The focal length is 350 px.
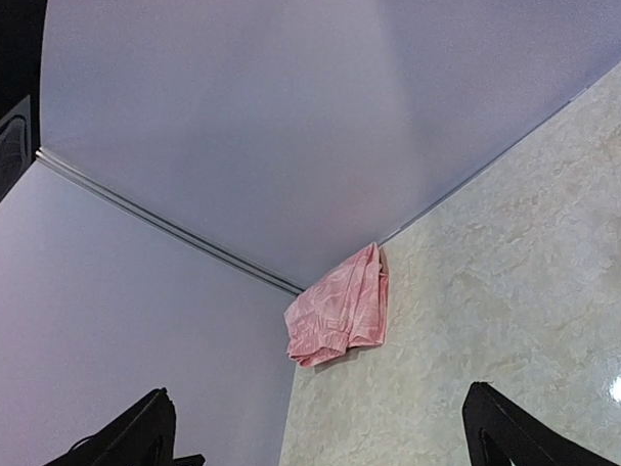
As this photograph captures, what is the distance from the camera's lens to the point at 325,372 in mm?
773

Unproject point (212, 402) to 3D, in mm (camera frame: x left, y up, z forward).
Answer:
(245, -420, 775)

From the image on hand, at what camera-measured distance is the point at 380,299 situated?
0.706m

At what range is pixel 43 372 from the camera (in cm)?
57.0

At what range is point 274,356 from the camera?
944 mm

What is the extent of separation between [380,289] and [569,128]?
495 millimetres

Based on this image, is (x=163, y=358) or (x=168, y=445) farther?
(x=163, y=358)

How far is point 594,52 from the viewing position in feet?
1.329

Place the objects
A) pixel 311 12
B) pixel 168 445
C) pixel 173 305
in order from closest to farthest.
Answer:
pixel 168 445, pixel 311 12, pixel 173 305

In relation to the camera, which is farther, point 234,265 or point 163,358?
point 234,265

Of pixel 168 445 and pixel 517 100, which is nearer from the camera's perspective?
pixel 168 445

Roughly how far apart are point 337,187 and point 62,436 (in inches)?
32.64

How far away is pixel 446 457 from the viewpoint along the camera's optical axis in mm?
398

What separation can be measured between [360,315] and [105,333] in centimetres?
59.3

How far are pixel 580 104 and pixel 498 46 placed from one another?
0.591 ft

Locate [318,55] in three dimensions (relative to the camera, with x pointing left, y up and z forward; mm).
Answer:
(-13, 301, 540)

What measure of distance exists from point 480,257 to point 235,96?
20.92 inches

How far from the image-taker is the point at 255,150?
71.9cm

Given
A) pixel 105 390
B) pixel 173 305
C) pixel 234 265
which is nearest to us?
pixel 105 390

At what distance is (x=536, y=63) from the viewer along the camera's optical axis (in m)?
0.460

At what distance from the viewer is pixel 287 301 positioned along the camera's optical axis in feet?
3.512

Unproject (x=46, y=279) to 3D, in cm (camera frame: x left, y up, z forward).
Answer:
(64.0, -11.2, 67.4)

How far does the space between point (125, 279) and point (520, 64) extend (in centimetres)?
98.3
